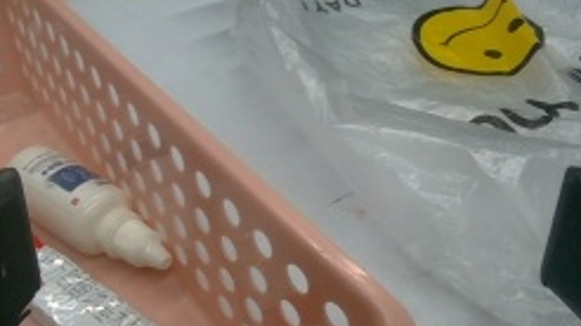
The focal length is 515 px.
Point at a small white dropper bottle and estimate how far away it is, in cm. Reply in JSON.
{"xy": [83, 204], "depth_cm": 20.6}
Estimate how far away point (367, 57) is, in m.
0.340
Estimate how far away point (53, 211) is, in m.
0.211
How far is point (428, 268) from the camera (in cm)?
22.9
